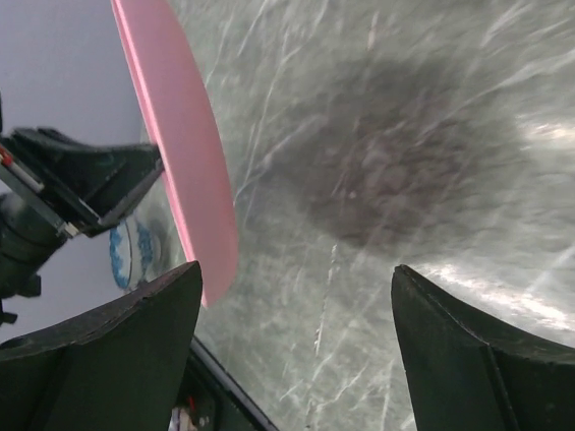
**Question:** Depth reading at the spot at pixel 472,397?
**Answer:** 0.071 m

**Question:** Camera distance of the spot at pixel 489,125?
**Answer:** 0.225 m

**Question:** Range to the spot at pixel 100,142?
**Answer:** 0.703 m

